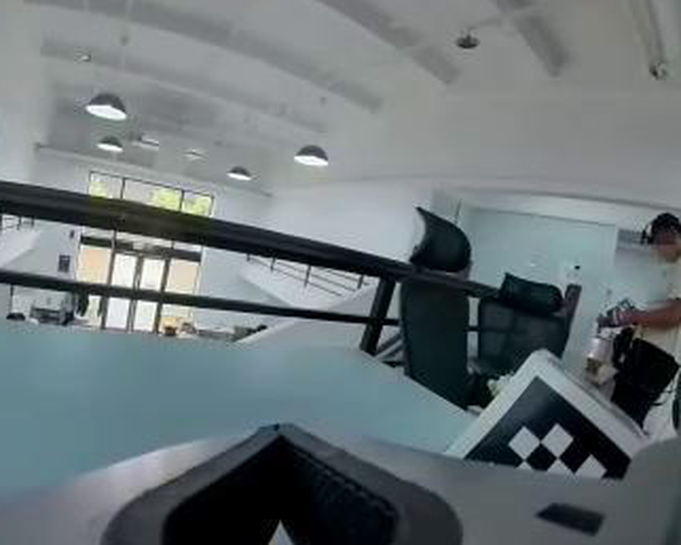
Tell me the distance between the camera and the surface at x=483, y=208.
A) 10.17 metres
B) 6.16 metres
B)

please estimate depth for the surface at x=275, y=22
A) 6.04 metres
B) 3.47 metres
B)

Depth to the surface at x=3, y=227, please.
A) 3.29 metres
B) 5.06 metres
C) 7.79 metres
D) 11.99 metres
A)

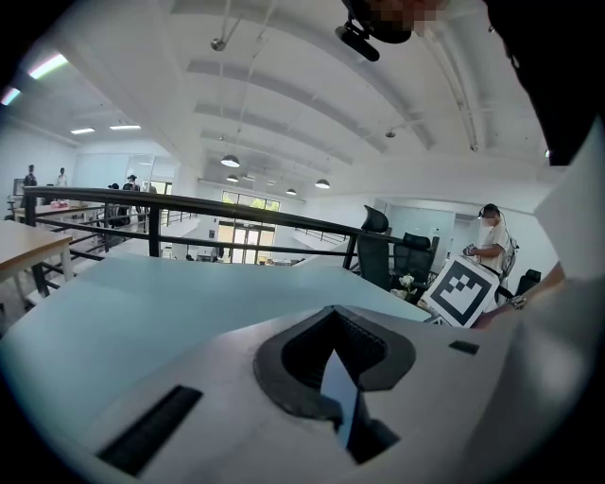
Tell me the distance between the camera and the surface at x=418, y=174.
A) 0.74 metres
B) 1.50 metres
C) 3.07 metres
D) 0.36 metres
C)

please estimate depth for the surface at x=287, y=146
A) 9.83 metres
B) 3.33 metres
C) 6.85 metres
D) 4.78 metres
D)

Depth to the surface at x=430, y=216, please.
A) 2.74 metres
B) 1.88 metres
C) 3.98 metres
C)

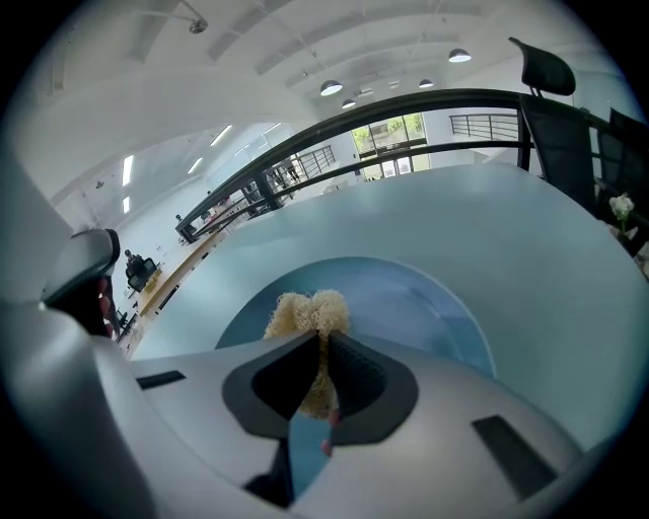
Tell me the distance between the camera and the surface at x=217, y=336.
A) 0.10 metres
B) 0.21 metres
B)

please estimate depth for the surface at x=386, y=241
A) 0.33 metres
B) 0.23 metres
C) 0.17 metres
D) 0.47 metres
B)

Depth to the surface at x=284, y=128, please.
A) 6.38 metres
B) 4.07 metres
C) 10.00 metres
B)

